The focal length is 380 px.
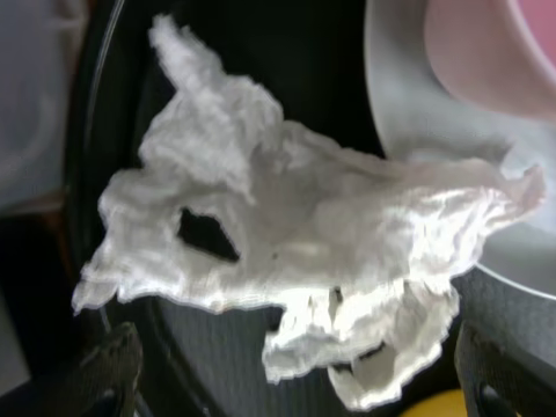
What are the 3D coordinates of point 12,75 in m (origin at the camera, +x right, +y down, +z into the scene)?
(-0.108, -0.054, 0.159)

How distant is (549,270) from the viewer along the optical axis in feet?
0.450

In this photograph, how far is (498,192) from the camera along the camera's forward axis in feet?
0.360

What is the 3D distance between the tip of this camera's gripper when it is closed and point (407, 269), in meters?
0.039

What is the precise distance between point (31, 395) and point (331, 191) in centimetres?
9.6

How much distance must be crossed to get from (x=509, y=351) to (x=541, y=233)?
0.307 ft

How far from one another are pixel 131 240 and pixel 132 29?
0.076m

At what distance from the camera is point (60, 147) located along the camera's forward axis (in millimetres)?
161

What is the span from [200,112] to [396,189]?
0.074 metres

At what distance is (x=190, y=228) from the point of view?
0.539 feet

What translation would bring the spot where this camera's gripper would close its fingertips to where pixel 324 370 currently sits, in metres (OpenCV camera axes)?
(0.016, 0.039, 0.074)

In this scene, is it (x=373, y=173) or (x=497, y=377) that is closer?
(x=497, y=377)

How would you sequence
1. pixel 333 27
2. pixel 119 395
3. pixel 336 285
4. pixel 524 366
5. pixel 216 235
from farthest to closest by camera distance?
1. pixel 216 235
2. pixel 333 27
3. pixel 336 285
4. pixel 119 395
5. pixel 524 366

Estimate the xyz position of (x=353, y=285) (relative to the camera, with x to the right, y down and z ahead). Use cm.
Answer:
(2.3, 2.3, 11.3)

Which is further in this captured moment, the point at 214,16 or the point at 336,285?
the point at 214,16

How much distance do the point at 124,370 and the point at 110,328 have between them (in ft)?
0.283

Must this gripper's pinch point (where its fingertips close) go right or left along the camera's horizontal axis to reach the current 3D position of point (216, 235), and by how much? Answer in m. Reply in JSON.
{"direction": "left", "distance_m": 0.031}

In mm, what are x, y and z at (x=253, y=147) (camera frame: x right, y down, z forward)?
(-9, -22, 135)

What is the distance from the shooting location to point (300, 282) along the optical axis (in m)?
0.114

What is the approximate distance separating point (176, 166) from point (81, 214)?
1.88 inches

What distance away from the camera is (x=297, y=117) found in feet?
0.493

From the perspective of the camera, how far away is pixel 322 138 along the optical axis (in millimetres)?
141

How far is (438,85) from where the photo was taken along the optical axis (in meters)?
0.132

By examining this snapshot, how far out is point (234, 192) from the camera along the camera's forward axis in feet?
0.445

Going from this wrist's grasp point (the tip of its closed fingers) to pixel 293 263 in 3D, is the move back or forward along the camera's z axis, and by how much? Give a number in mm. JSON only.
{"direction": "forward", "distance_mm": 21}

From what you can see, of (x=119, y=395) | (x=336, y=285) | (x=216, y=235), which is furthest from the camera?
(x=216, y=235)

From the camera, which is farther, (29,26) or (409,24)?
(29,26)
